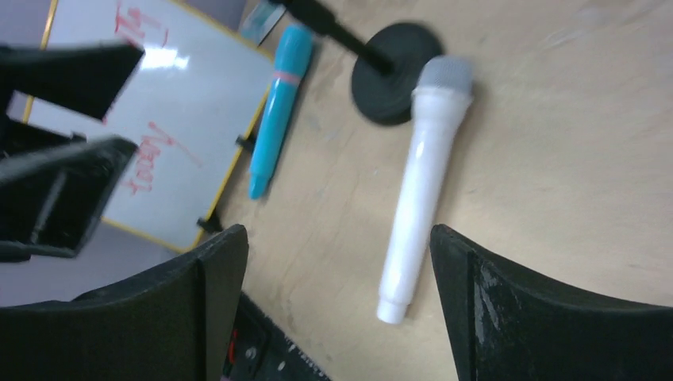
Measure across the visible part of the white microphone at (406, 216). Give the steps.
True size ≈ 23.1 cm
Opposite edges: (377, 314), (454, 57)
Apparent size = sqrt((454 - 377)^2 + (314 - 57)^2) = 268 px
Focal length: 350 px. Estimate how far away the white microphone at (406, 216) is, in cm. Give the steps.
Depth = focal length * true size / apparent size = 350 * 23.1 / 268 = 30.2 cm
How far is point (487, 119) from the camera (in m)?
0.294
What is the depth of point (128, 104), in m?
0.470
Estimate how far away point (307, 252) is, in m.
0.418
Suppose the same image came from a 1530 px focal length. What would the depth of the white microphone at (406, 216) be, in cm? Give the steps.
Depth = focal length * true size / apparent size = 1530 * 23.1 / 268 = 131.9 cm
